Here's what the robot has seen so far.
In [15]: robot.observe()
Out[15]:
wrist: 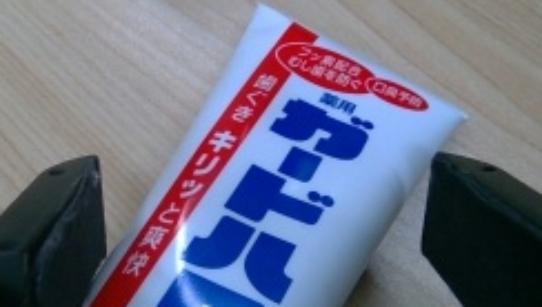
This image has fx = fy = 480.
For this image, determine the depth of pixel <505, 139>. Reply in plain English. Pixel <505, 139> sits about 14.0 cm away.
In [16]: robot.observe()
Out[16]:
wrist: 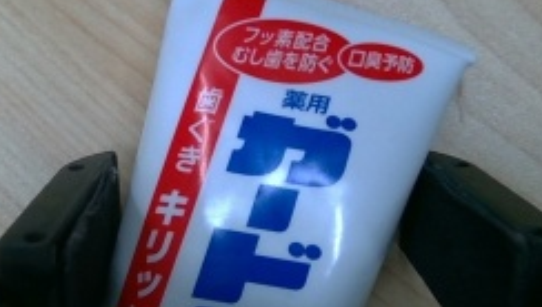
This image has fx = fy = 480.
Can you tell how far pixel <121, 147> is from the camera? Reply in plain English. Close to 10.4 cm.
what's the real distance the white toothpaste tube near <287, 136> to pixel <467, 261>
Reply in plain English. Estimated: 3.5 cm.
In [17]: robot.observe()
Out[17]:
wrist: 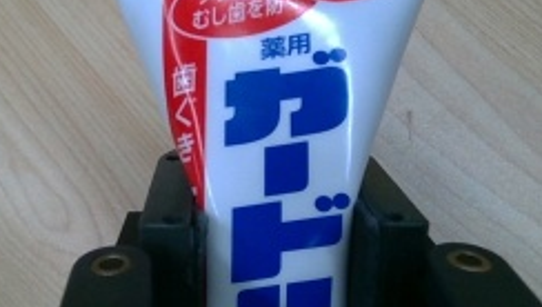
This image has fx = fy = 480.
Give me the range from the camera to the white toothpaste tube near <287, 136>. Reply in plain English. The depth is 7.6 cm.
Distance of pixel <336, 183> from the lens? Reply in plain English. About 8.0 cm from the camera.
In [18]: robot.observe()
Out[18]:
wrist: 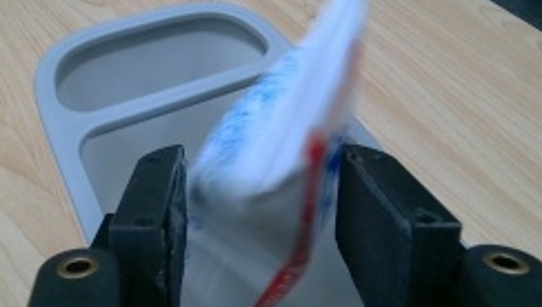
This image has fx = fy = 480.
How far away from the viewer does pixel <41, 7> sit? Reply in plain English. Pixel <41, 7> sits about 32.1 cm away.
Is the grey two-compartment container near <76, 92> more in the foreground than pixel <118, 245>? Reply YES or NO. NO
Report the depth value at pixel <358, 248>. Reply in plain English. I'd estimate 9.0 cm.
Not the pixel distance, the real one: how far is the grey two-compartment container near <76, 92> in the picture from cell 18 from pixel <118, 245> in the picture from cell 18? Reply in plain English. I'd say 8.9 cm.
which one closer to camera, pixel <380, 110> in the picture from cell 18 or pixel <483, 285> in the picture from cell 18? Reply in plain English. Pixel <483, 285> in the picture from cell 18 is nearer.
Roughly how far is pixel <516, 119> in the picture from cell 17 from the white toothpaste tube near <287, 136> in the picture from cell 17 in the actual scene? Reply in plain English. Roughly 11.6 cm in a straight line.
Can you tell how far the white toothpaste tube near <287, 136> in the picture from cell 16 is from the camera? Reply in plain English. The depth is 8.8 cm.
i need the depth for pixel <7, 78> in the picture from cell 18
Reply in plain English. About 27.9 cm.
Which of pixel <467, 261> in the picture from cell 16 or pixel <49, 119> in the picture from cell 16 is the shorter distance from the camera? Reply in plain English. That would be pixel <467, 261> in the picture from cell 16.
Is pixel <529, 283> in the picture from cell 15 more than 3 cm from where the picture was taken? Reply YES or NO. YES
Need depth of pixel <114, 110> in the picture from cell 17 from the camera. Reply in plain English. It's about 15.9 cm away.
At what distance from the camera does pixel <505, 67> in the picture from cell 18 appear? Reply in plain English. 33.6 cm, roughly.
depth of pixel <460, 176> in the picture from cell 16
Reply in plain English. That's 8.3 cm.
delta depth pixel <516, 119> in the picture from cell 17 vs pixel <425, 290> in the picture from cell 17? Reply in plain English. The gap is 9.1 cm.
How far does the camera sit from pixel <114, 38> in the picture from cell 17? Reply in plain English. Approximately 16.4 cm.
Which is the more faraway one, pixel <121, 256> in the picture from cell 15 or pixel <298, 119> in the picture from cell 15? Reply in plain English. It would be pixel <298, 119> in the picture from cell 15.
